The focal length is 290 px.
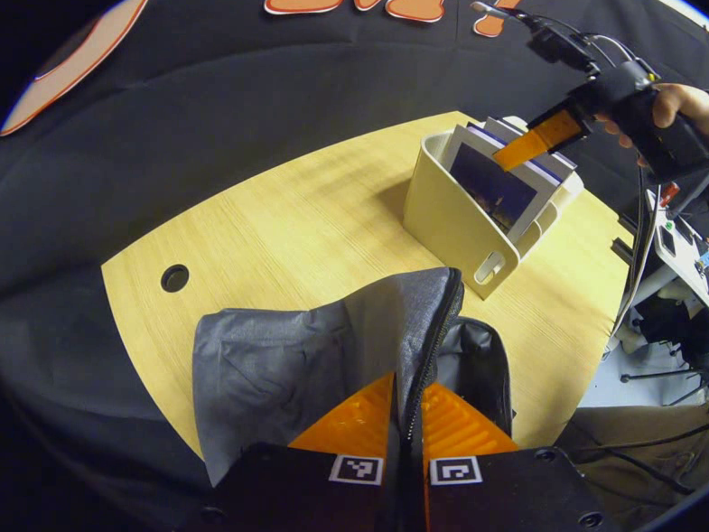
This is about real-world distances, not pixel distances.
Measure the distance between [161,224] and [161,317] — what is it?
0.756 ft

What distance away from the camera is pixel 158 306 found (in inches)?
16.11

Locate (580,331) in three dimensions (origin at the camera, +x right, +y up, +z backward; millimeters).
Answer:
(420, -145, -412)

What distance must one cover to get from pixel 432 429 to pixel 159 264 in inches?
21.56

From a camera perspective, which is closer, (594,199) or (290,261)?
(290,261)

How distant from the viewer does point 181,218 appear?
519 mm

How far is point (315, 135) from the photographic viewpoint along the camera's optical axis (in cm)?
58.9

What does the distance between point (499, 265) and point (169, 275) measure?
546 mm

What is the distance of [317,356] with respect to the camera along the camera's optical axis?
35.4 cm

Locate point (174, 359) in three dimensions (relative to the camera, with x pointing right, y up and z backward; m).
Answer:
(-0.282, -0.157, -0.360)

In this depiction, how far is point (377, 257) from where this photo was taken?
0.483m

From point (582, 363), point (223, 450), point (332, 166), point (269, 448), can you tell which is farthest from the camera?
point (332, 166)

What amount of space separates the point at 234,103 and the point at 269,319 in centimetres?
38.7

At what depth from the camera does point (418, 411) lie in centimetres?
9.9

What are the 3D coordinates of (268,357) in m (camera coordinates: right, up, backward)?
(-0.114, -0.132, -0.346)

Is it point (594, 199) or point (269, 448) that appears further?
point (594, 199)

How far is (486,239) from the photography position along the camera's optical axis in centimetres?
37.1

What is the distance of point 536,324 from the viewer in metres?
0.420

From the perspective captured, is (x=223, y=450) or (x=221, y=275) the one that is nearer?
(x=223, y=450)

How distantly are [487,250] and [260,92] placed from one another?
0.467 m

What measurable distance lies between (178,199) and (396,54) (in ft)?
1.820

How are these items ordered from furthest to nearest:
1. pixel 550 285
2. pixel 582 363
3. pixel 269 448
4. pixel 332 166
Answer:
1. pixel 332 166
2. pixel 550 285
3. pixel 582 363
4. pixel 269 448

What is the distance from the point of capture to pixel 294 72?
38.2 cm
